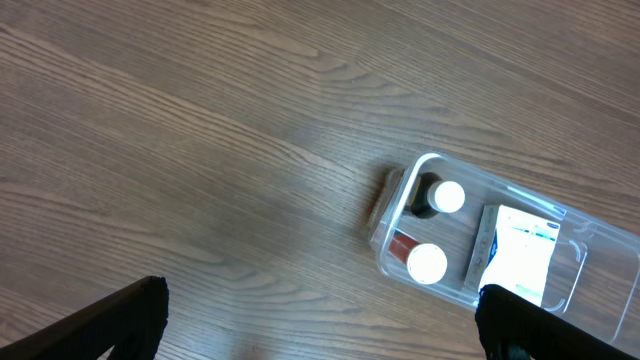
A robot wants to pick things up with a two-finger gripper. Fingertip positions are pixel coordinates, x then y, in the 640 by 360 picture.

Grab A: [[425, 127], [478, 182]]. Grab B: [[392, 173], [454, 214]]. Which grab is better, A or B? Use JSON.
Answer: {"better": "B", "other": "finger_hits_object"}

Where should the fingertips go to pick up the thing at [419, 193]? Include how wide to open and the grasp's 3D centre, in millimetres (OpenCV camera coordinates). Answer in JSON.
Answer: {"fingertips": [[394, 176], [445, 218]], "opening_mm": 69, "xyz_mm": [100, 17, 330]}

